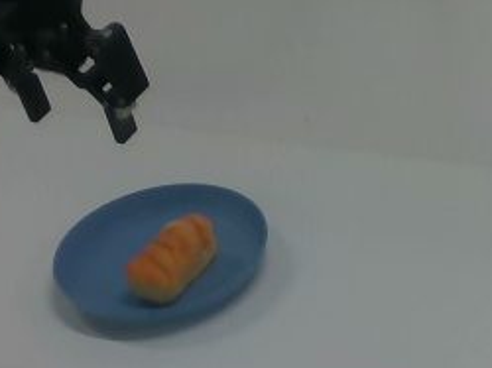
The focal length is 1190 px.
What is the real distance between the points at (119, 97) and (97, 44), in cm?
4.8
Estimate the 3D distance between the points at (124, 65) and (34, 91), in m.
0.125
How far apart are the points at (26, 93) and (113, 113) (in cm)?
9.3
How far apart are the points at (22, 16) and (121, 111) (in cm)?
10.7
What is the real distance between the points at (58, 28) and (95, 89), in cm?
5.4
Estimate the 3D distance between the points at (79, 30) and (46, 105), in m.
0.122
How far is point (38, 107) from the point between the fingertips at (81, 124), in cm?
4.4
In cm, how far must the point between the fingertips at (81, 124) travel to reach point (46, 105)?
4.4
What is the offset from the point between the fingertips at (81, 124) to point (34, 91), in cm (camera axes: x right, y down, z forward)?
-4.0, -2.8, 0.6
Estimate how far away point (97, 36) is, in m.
0.874
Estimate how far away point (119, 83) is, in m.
0.889
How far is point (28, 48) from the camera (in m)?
0.912
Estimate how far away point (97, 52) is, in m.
0.876
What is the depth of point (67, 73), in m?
0.905
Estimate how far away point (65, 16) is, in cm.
87.6
